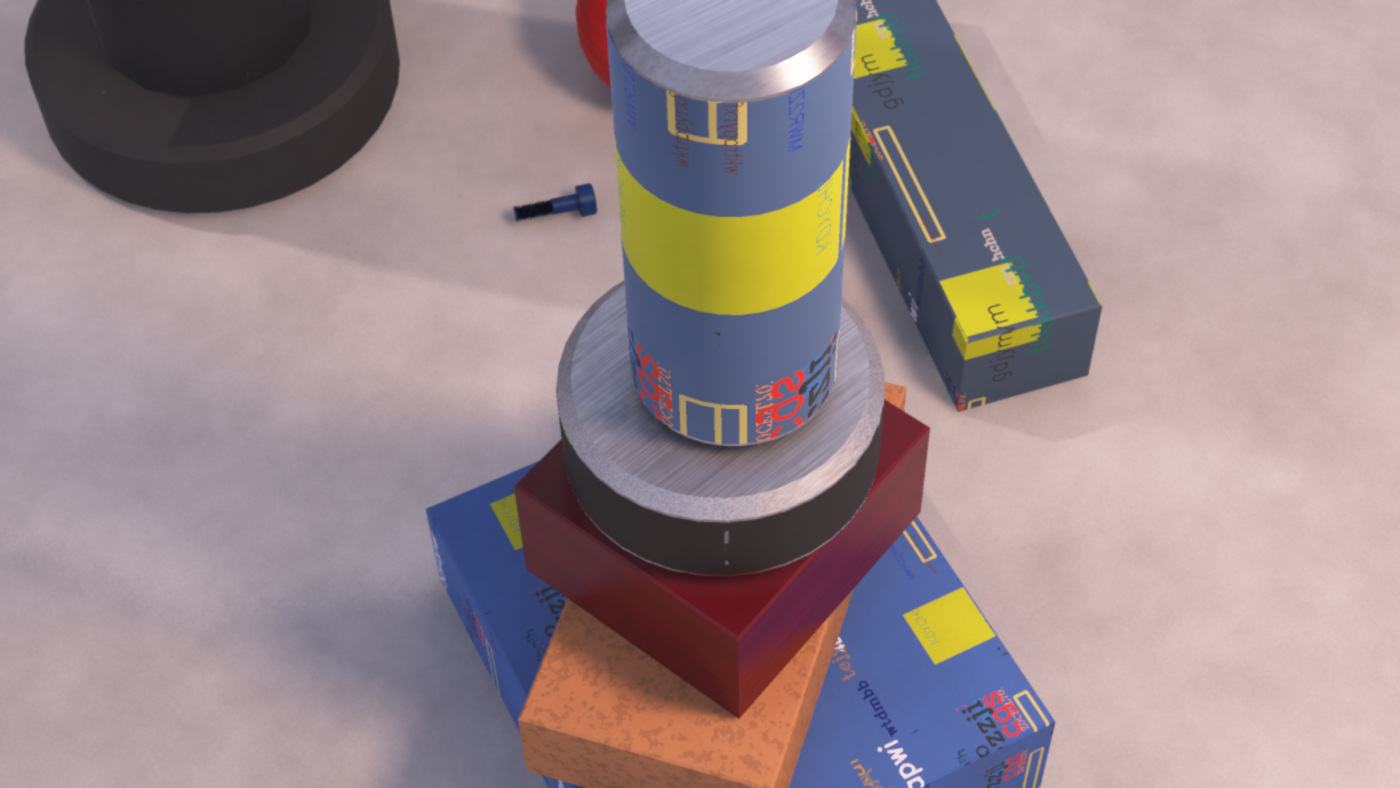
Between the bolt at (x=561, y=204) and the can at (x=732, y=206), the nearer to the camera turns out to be the can.
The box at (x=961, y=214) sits 0.770 m from the camera.
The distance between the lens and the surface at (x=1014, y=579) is 0.734 m.
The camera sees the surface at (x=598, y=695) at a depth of 0.627 m.
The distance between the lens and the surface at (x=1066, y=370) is 0.772 m.
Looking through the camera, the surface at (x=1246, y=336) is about 0.788 m away.
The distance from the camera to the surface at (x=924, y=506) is 0.750 m.
